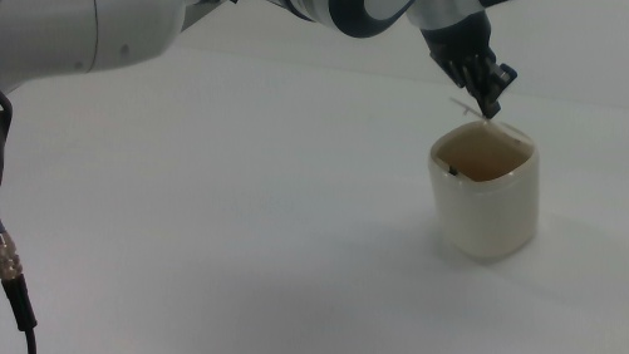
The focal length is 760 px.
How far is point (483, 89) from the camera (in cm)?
91.0
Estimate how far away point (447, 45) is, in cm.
82.5
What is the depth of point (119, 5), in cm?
54.1
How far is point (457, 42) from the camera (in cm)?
82.0
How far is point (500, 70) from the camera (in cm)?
85.2
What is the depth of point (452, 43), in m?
0.821
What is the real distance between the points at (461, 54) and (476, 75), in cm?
5.3
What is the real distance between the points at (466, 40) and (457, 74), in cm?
8.4
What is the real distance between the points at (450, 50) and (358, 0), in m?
0.173
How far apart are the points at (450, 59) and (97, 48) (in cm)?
39.7
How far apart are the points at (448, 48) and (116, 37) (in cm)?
37.9
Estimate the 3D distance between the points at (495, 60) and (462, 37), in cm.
5.8
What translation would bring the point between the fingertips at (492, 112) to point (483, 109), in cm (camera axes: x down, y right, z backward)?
-0.3, -1.3, 1.6
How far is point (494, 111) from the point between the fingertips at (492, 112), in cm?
2.1
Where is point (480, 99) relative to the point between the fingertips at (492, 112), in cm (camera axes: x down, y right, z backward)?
-1.5, -1.9, 3.3
